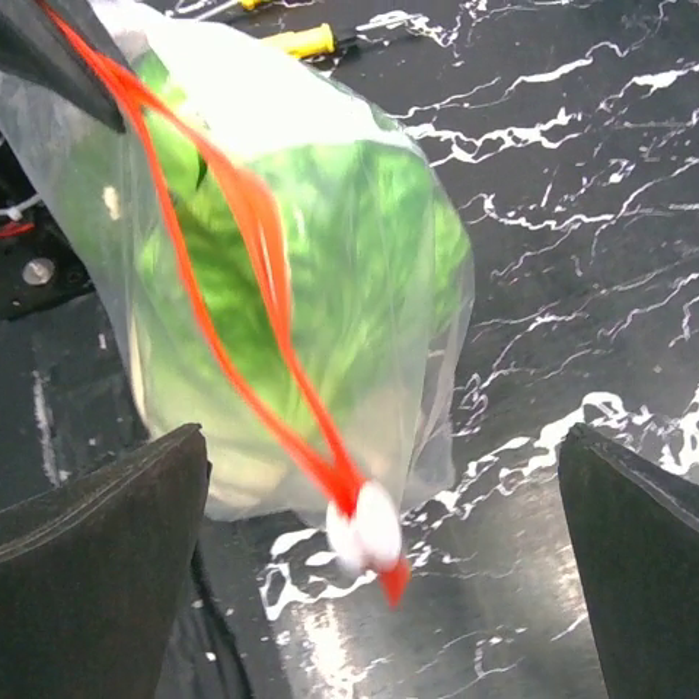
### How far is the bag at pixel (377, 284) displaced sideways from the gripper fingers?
1 mm left

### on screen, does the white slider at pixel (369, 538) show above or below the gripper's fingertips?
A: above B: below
B

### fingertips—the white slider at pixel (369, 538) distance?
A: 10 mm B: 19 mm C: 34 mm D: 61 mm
C

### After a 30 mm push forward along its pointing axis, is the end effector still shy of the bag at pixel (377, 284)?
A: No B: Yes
B

